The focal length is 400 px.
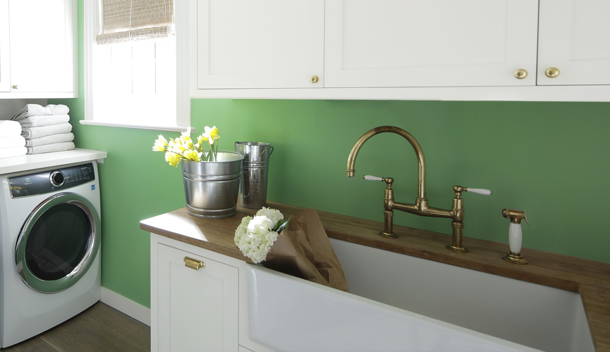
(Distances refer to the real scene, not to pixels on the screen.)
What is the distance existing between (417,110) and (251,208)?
0.80 m

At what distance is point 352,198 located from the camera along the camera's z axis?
1.67m

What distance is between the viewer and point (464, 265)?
4.04 feet

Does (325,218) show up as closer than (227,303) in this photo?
No

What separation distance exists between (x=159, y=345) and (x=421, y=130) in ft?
4.20

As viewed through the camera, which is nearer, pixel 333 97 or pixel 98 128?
pixel 333 97

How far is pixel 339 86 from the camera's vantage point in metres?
1.26

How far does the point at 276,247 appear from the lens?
115 centimetres

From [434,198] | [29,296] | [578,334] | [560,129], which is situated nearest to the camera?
[578,334]

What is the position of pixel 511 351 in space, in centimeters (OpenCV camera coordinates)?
(42, 36, 82)

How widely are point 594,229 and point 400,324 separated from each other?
771mm

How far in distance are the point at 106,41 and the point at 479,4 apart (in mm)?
2221

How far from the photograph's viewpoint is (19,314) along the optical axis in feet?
7.31

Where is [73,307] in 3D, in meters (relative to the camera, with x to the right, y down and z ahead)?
(-1.46, 0.83, 2.54)

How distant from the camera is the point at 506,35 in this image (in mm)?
994

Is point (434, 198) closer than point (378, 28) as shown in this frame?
No

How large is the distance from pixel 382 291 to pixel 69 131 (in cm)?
235

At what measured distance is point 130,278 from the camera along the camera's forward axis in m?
2.59

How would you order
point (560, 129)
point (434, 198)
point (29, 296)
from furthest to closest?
point (29, 296)
point (434, 198)
point (560, 129)

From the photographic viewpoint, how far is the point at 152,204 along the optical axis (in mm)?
2424

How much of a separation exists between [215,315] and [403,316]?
0.70m

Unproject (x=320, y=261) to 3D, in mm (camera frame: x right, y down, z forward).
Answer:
(49, 277, 1303)

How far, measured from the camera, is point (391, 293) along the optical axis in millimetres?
1392
